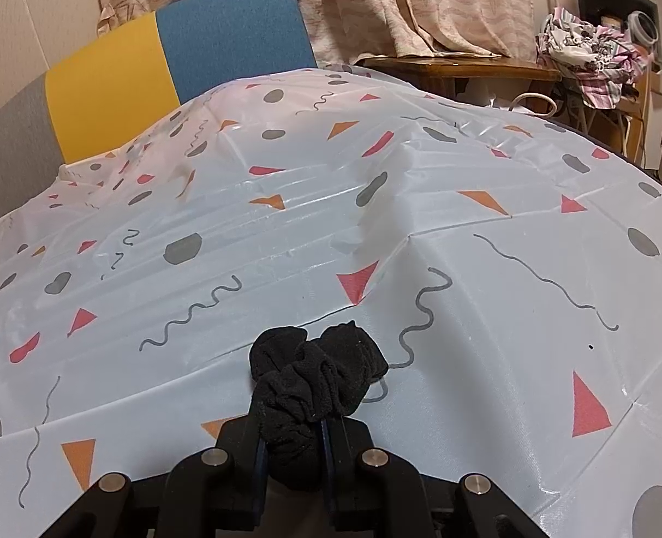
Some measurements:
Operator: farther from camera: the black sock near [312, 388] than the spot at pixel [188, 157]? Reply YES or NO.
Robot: NO.
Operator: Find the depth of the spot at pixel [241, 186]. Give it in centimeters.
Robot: 28.1 centimeters.
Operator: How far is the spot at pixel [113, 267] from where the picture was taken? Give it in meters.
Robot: 0.226 meters.
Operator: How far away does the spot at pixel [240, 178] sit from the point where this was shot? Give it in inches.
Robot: 11.7 inches.
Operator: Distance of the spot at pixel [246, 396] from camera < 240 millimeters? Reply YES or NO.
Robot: YES.
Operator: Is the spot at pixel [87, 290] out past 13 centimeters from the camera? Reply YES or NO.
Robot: YES.
